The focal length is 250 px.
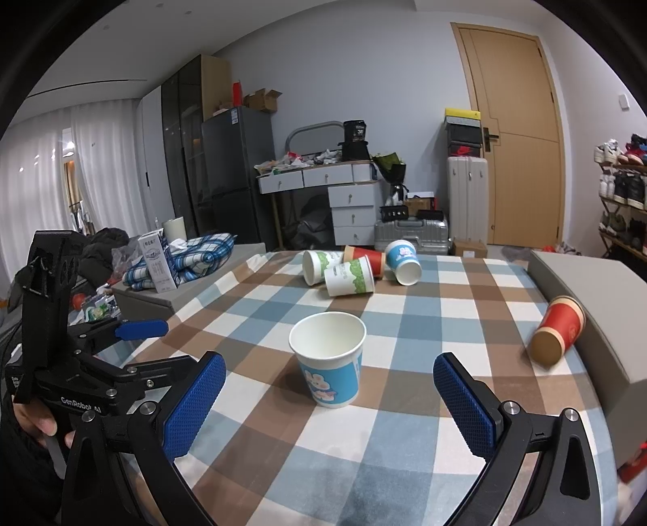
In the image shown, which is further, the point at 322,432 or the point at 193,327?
the point at 193,327

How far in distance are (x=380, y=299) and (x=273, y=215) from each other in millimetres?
1948

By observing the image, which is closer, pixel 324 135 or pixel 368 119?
pixel 368 119

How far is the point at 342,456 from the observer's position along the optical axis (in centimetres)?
17.8

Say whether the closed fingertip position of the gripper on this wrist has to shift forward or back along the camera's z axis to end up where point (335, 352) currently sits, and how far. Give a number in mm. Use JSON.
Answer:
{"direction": "forward", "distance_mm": 119}

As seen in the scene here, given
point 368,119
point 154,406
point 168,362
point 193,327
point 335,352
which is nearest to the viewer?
point 154,406

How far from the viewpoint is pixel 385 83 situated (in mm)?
1570

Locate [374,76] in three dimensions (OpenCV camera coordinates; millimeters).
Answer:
(370, -1744, 1567)

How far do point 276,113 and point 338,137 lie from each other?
0.728 metres

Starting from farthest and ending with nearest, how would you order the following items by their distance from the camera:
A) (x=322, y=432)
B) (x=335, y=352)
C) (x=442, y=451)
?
(x=335, y=352), (x=322, y=432), (x=442, y=451)

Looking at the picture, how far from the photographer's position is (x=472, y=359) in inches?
10.29

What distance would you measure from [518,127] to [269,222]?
2366 mm

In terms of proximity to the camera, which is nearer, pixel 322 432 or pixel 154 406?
pixel 154 406

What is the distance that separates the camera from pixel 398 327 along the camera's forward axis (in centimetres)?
34.6

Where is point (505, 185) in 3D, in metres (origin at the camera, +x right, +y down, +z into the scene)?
(1.444, -0.795, 1.587)

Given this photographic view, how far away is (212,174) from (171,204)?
904 millimetres

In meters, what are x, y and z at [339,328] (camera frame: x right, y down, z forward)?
(0.008, 0.047, 0.250)

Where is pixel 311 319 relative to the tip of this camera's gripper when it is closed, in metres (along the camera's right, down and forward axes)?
(-0.021, 0.001, 0.115)

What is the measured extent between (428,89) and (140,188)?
11.409 feet

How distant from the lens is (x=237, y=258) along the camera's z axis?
1.953 feet

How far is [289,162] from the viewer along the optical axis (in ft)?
6.153

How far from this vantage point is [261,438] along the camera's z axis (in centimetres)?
19.8

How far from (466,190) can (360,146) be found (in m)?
0.788

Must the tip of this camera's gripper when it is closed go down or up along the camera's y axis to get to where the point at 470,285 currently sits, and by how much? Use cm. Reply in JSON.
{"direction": "up", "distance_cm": 3.0}

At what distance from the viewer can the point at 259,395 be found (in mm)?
253

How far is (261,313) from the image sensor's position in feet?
1.381

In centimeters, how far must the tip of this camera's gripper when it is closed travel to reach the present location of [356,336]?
11.2
